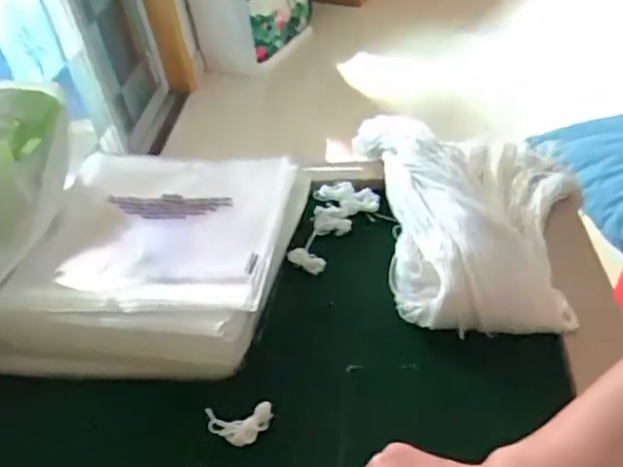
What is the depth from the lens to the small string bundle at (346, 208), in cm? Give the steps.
Opposite edges: (314, 208), (378, 208)
True size across the view ~ 6.1 cm
Size in the image = 378 - 314 = 64 px
Focal length ~ 610 px
Depth = focal length * true size / size in the image = 610 * 6.1 / 64 = 58.1 cm
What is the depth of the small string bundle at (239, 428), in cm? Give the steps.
Opposite edges: (207, 425), (273, 417)
True size across the view ~ 4.4 cm
Size in the image = sqrt((273 - 207)**2 + (425 - 417)**2) = 66 px
Depth = focal length * true size / size in the image = 610 * 4.4 / 66 = 40.7 cm
